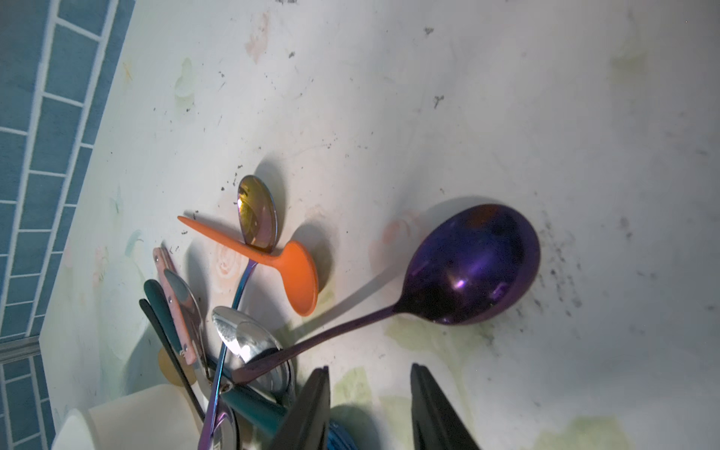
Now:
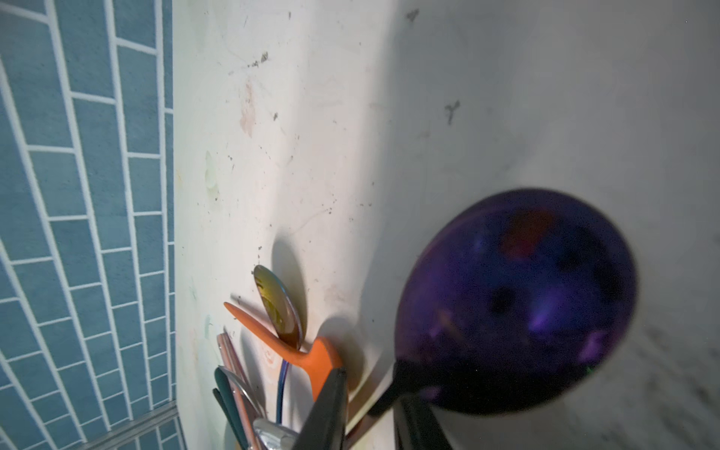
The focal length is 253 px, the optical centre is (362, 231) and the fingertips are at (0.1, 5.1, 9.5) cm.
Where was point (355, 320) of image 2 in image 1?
[331, 232]
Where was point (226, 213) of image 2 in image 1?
[200, 126]
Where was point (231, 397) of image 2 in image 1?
[164, 306]
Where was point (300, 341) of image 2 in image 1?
[272, 247]
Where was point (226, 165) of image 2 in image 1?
[213, 80]
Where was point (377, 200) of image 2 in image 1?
[372, 145]
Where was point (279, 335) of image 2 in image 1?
[253, 240]
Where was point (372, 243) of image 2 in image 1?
[360, 176]
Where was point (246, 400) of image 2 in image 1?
[186, 308]
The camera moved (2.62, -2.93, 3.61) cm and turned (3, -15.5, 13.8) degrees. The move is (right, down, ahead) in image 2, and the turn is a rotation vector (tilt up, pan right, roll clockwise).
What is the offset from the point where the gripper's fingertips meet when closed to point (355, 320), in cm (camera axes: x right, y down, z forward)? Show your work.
In image 1: (331, 232)
Lens distortion: small
Corrected for the turn = (331, 232) rotated by (-3, 15.5, -13.8) degrees = (402, 244)
Disparity in y = 244 - 320 = -76 px
Pixels from centre = 244 - 231 = 13 px
Depth = (focal length × move down - pixels from centre × move ahead) / disparity = (253 × (-2.93) - 13 × 3.61) / (-76) = (-741.29 - 46.93) / (-76) = -788.22 / (-76) = 10.4 cm
Right of the camera ≈ -0.3 cm
Down from the camera ≈ 3.4 cm
From the fingertips = (right, down, depth) - fingertips = (-0.3, 3.4, 10.4) - (0.1, 5.1, 9.5) = (-0.4, -1.7, 0.9) cm
Would closing now pinch that exact spot? no
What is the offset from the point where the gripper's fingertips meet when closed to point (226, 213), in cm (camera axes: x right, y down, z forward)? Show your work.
In image 1: (200, 126)
Lens distortion: small
Corrected for the turn = (200, 126) rotated by (-3, 15.5, -13.8) degrees = (270, 181)
Disparity in x = 270 - 226 = 44 px
Pixels from centre = 270 - 362 = -92 px
Depth = (focal length × move right - pixels from centre × move ahead) / disparity = (253 × 2.62 - (-92) × 3.61) / 44 = (662.86 - (-332.12)) / 44 = 994.98 / 44 = 22.6 cm
Right of the camera = (x - centre x) × depth / focal length = (226 - 362) × 22.6 / 253 = -12.1 cm
Down from the camera = (y - centre y) × depth / focal length = (213 - 231) × 22.6 / 253 = -1.6 cm
From the fingertips = (right, down, depth) - fingertips = (-12.1, -1.6, 22.6) - (0.1, 5.1, 9.5) = (-12.2, -6.7, 13.1) cm
Would closing now pinch that exact spot? no
